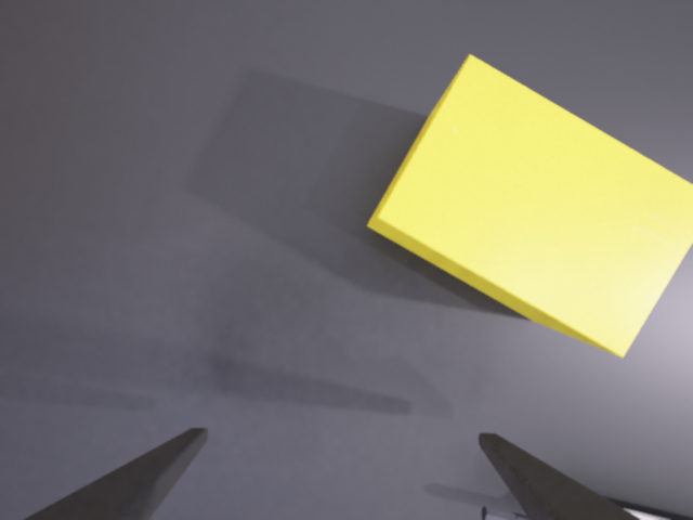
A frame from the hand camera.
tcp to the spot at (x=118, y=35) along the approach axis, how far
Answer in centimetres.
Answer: 0.9
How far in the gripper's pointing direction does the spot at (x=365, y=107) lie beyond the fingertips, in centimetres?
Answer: 1.0
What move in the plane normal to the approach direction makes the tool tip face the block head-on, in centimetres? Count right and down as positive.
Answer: (4.5, -6.5)
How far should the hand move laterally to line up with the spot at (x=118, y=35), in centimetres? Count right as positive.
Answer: -7.5
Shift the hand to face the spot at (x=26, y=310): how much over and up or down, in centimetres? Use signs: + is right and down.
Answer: (-10.9, -3.7)
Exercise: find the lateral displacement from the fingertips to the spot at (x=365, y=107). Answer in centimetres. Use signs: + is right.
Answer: 0.7
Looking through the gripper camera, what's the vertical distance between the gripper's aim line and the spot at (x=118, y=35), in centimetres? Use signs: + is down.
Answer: -12.9
